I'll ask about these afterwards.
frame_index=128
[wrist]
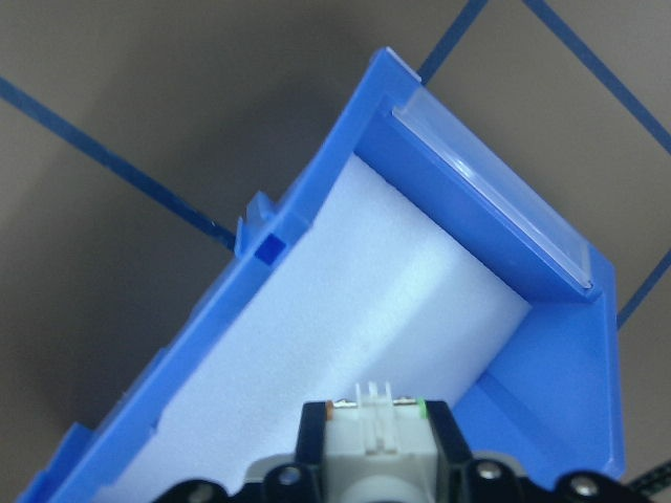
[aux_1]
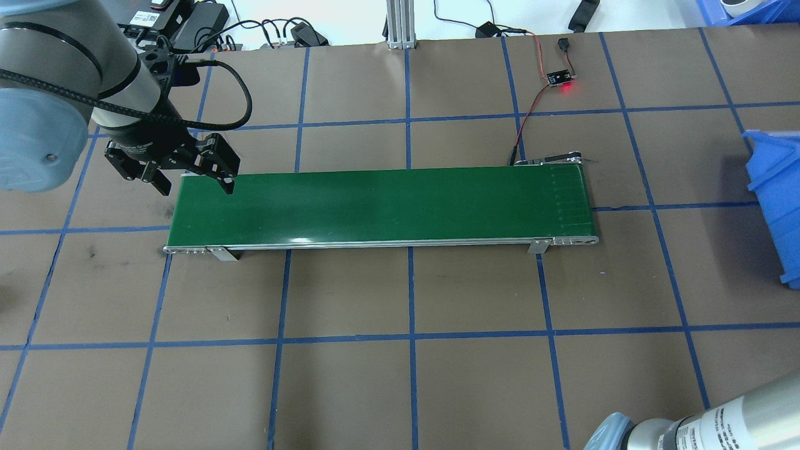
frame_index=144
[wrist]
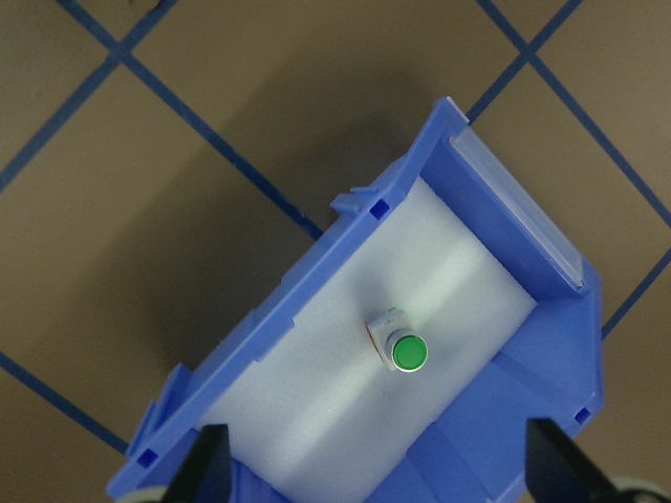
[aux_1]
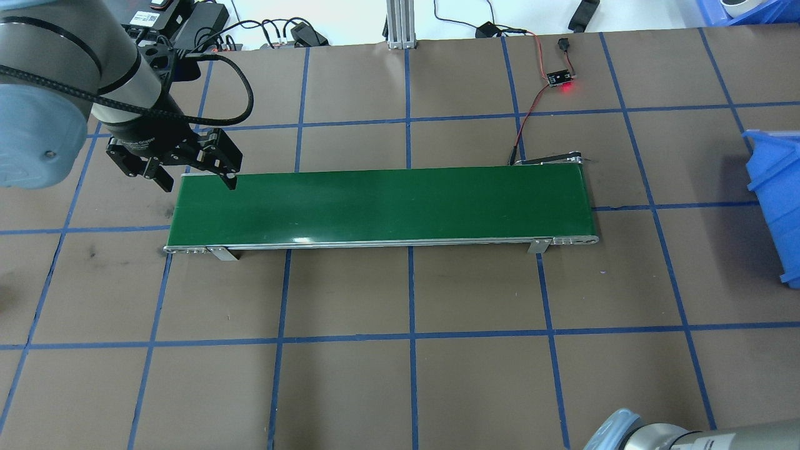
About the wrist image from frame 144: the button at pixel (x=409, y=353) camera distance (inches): 15.0
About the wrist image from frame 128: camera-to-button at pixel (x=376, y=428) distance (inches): 5.6
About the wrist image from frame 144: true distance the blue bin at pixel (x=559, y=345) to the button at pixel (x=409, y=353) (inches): 4.7
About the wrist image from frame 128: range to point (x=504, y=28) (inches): 12.4
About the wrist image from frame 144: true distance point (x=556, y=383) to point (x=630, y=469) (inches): 8.9
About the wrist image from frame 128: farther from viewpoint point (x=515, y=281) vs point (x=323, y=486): point (x=515, y=281)
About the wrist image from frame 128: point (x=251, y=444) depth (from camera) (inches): 12.6
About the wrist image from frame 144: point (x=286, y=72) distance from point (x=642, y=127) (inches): 13.0
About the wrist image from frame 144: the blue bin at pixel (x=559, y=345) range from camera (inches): 15.2
